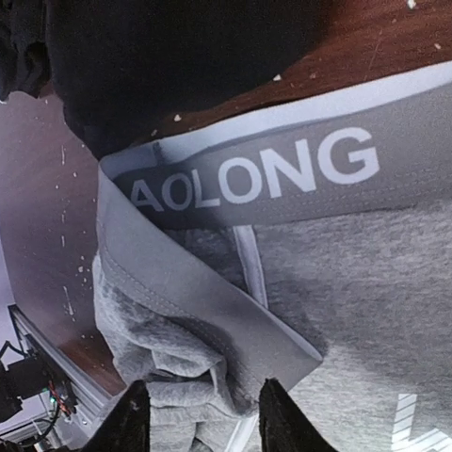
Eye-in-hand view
Is the black garment at (135, 61) less than 0.06 m away from the gripper tips or not?
Answer: nope
